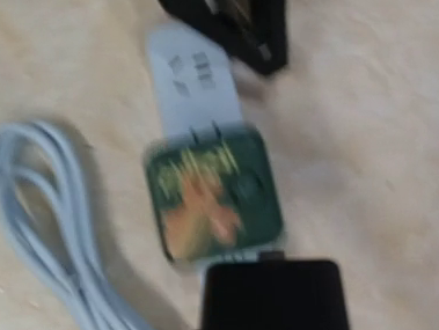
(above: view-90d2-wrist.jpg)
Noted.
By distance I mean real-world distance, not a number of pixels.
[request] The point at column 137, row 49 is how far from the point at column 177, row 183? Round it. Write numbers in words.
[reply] twelve centimetres
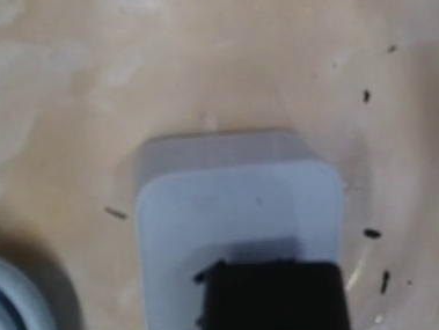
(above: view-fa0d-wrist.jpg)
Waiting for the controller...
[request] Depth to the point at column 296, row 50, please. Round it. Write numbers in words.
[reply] fourteen centimetres
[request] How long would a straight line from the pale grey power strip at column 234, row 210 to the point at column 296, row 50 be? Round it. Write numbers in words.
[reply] four centimetres
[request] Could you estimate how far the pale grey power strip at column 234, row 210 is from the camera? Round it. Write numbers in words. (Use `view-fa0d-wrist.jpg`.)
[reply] twelve centimetres
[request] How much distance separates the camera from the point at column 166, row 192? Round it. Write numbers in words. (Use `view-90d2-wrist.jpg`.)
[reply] twenty-six centimetres
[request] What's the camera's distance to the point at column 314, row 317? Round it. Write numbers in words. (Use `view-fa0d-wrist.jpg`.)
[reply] ten centimetres
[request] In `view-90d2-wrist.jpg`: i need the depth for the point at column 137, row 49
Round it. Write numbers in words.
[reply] thirty-six centimetres
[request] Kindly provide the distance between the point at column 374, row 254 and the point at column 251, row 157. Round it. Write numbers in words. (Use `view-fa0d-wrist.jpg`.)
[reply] six centimetres
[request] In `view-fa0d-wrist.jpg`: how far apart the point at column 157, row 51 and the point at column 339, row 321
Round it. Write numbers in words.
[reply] seven centimetres
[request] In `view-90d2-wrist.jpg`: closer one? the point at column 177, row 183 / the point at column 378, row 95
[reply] the point at column 177, row 183
